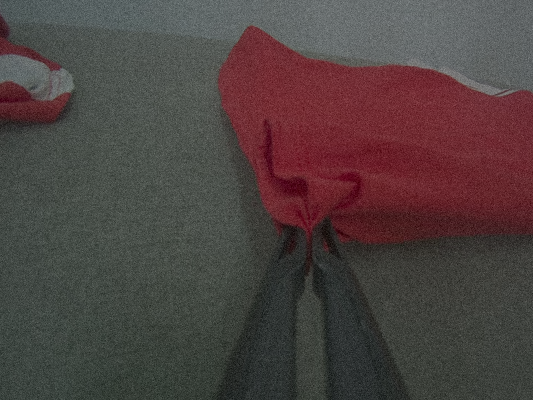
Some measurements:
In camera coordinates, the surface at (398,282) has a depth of 13.1 cm.
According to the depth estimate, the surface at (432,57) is 57.4 cm from the camera.
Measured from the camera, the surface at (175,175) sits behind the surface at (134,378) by 5.6 cm.
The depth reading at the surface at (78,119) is 17.1 cm.
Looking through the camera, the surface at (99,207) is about 13.4 cm away.
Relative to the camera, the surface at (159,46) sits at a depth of 26.7 cm.
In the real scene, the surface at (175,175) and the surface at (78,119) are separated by 7.5 cm, point to point.
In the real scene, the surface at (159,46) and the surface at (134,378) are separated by 27.5 cm, point to point.
